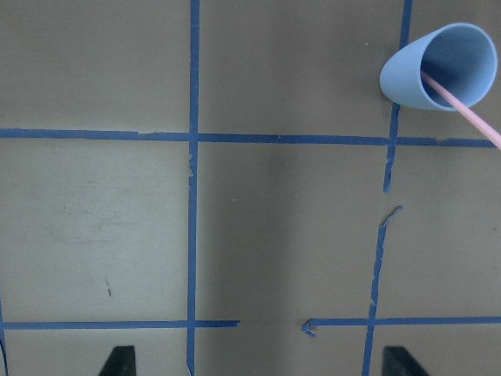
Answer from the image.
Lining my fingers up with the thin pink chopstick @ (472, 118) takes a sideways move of 8.2 inches right.
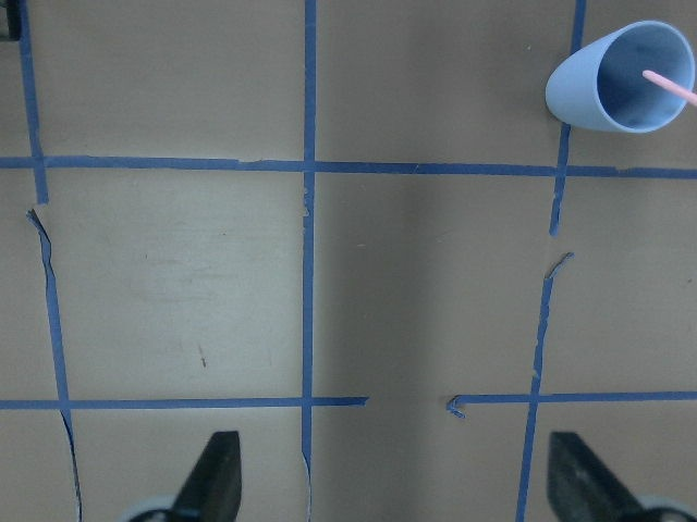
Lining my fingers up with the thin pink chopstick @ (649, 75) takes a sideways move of 8.0 inches right.
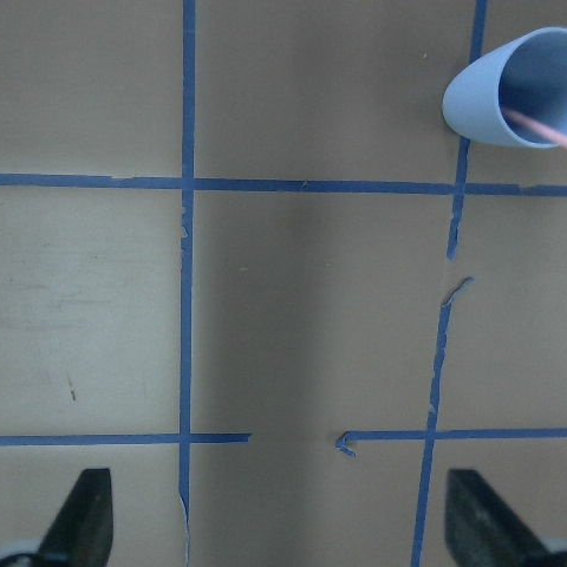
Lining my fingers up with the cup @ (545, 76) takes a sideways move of 8.8 inches right.
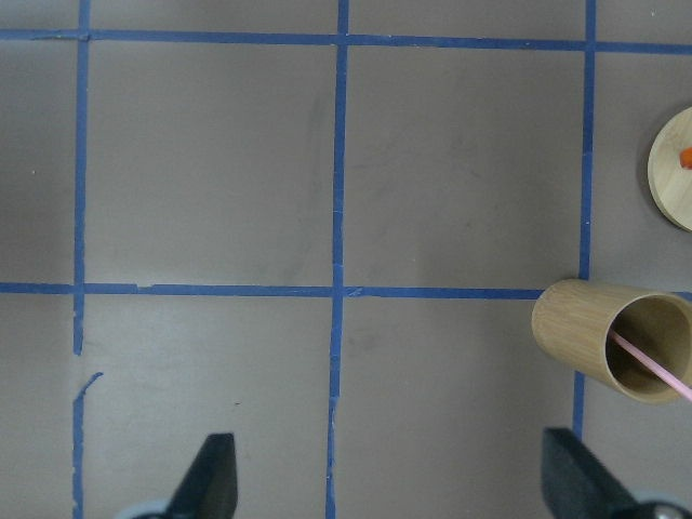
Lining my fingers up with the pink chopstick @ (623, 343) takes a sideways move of 8.2 inches right.
